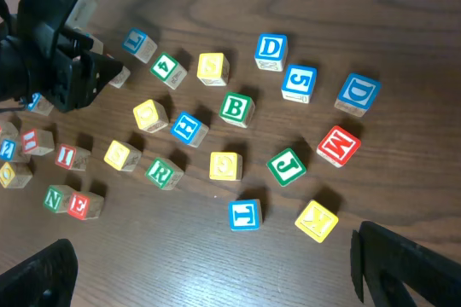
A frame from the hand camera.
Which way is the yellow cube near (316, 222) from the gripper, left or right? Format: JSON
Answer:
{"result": "right"}
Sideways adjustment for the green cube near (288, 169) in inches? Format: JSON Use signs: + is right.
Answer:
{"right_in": 3.2}
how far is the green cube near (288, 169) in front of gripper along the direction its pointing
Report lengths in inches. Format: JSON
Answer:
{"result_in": 7.0}
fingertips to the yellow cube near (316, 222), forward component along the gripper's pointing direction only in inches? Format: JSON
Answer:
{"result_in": 5.7}
